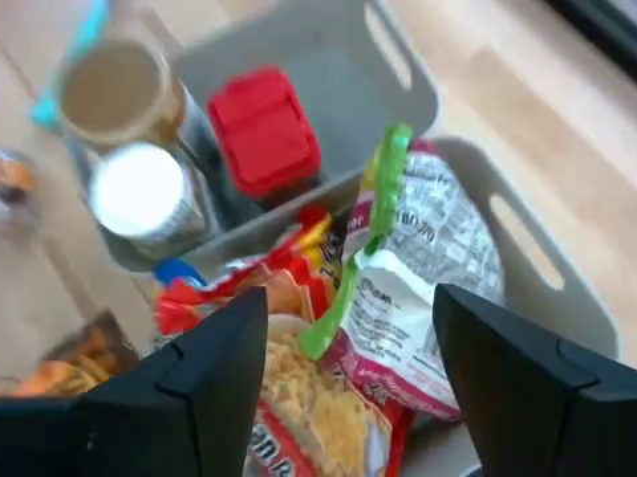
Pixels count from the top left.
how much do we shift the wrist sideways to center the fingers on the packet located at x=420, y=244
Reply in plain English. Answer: Lining my fingers up with the packet located at x=420, y=244 takes a sideways move of 34 mm to the right.
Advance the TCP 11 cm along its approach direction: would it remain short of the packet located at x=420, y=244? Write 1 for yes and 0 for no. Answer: 0
